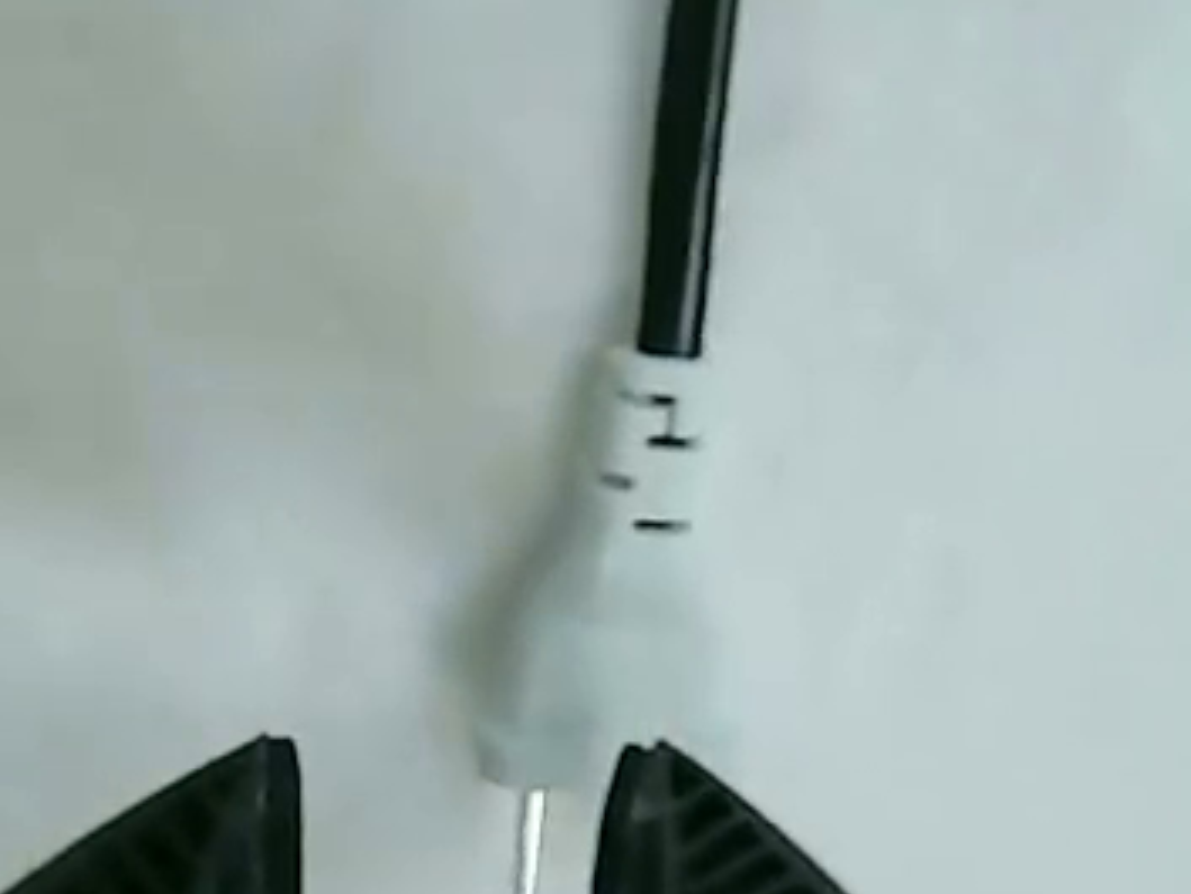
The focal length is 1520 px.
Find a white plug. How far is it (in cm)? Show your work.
Location: (592, 666)
Edges: (513, 594), (699, 666)
Size in pixels = √((699 - 513)² + (666 - 594)²) = 199 px
Actual size ≈ 1.9 cm
Depth = focal length × actual size / size in pixels = 1520 × 1.9 / 199 = 14.5 cm
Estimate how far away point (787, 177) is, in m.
0.120
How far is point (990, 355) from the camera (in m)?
0.126
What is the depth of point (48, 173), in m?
0.123
